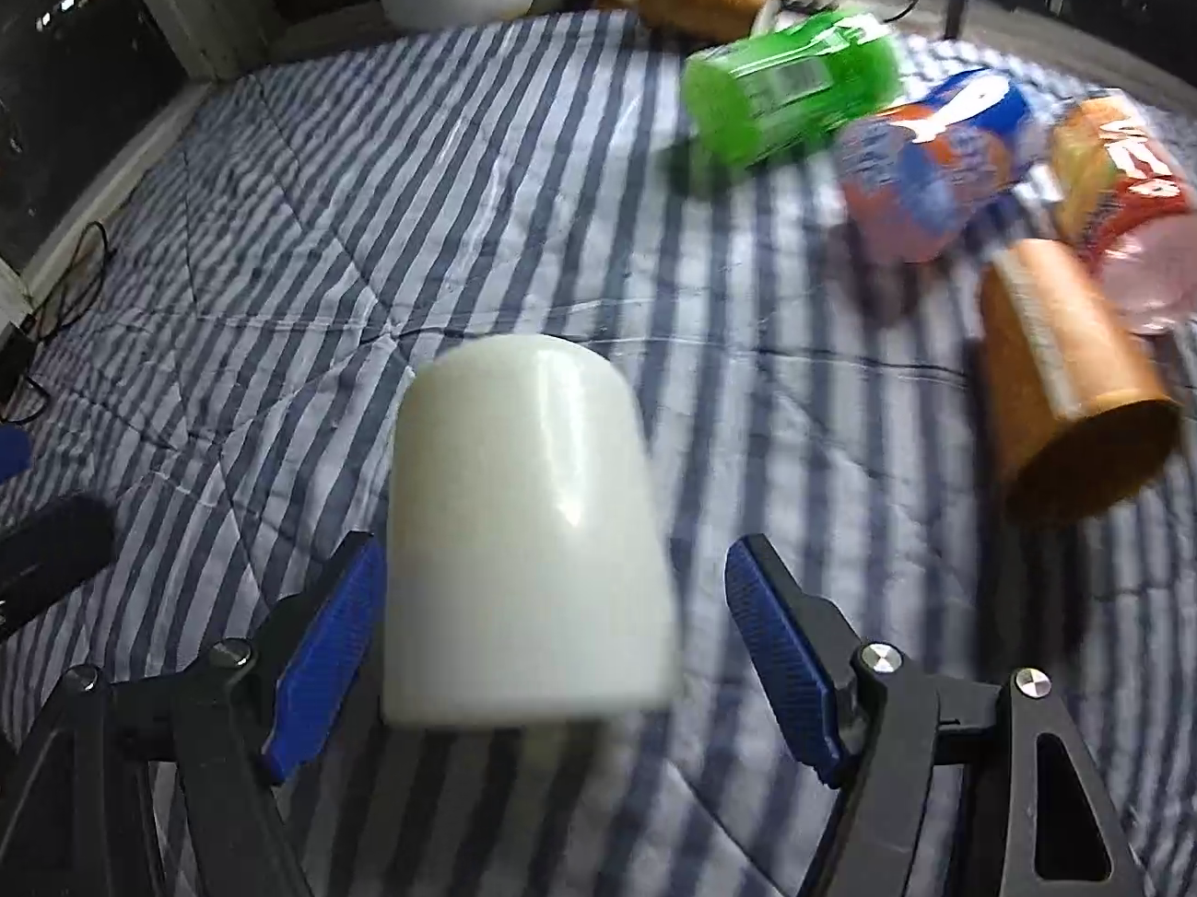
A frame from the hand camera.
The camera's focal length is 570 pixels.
Looking at the cream-white cup, how wide is it? Use a full sentence. -> The real width of the cream-white cup is roughly 0.068 meters.
Which is nearest the camera out of the cream-white cup and the green bottle? Use a full sentence. -> Of the two, the cream-white cup and the green bottle, the one nearest the camera is the cream-white cup.
Let me check the distance from the green bottle at (763, 95) to the cream-white cup at (528, 564). Use a full sentence. -> Between the green bottle at (763, 95) and the cream-white cup at (528, 564), the distance is 0.232 meters.
